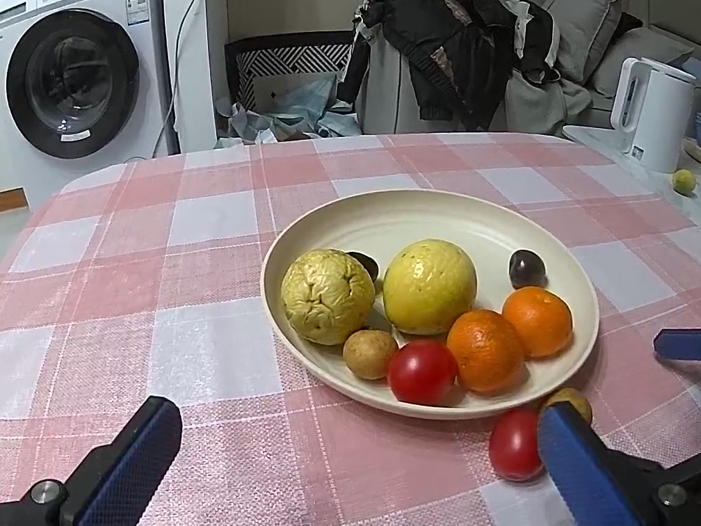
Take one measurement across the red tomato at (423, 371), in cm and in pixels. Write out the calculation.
True span ≈ 3.1 cm
Endpoints: (388, 367), (456, 376)
Span in pixels = √((456 - 388)² + (376 - 367)²) = 69 px
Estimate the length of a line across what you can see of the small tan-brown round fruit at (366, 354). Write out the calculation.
True span ≈ 2.4 cm
Endpoints: (356, 375), (379, 331)
Span in pixels = √((379 - 356)² + (375 - 331)²) = 50 px
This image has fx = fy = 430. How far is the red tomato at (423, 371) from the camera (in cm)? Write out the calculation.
Distance = focal length × true span / span in pixels = 430 × 3.1 / 69 = 19.3 cm
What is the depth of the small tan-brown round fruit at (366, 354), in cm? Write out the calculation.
Distance = focal length × true span / span in pixels = 430 × 2.4 / 50 = 20.6 cm
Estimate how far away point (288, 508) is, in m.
0.156
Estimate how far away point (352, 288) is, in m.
0.204
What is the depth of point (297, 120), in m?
1.454
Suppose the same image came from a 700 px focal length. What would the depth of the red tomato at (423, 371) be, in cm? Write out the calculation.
Distance = focal length × true span / span in pixels = 700 × 3.1 / 69 = 31.4 cm
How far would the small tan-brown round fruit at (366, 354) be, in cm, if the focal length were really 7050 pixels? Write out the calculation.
Distance = focal length × true span / span in pixels = 7050 × 2.4 / 50 = 338.4 cm
